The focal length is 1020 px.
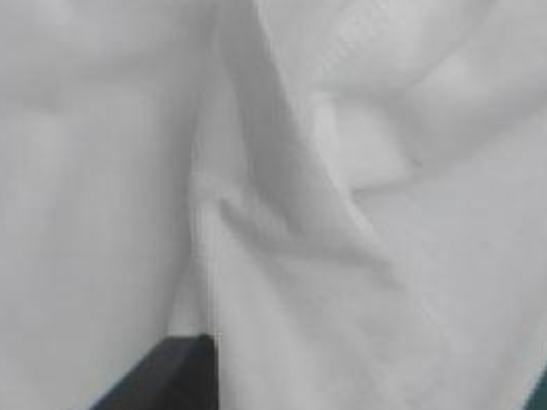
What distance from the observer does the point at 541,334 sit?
0.255m

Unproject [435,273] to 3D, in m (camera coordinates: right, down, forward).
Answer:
(0.040, 0.017, 0.254)

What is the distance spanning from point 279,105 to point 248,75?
0.010 m

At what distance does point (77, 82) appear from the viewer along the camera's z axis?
0.250 metres

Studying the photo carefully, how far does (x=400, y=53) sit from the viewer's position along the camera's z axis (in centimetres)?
24.2

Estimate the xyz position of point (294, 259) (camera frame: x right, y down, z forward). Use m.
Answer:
(0.005, 0.013, 0.255)

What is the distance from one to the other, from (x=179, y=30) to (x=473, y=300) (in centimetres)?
9.8

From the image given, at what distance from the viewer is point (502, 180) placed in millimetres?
247

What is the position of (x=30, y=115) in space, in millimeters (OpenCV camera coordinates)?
(-57, -22, 253)

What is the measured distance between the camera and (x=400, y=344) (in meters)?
0.258

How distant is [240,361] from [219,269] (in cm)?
2.4

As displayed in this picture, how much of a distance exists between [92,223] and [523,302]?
0.108 m

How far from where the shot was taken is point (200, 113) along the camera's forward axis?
0.818 feet

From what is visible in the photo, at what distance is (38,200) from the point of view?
10.12 inches

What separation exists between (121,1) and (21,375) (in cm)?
9.6

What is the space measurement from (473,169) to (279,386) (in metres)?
0.073

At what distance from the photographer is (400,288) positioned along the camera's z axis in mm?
255

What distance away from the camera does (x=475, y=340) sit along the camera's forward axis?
0.842 feet
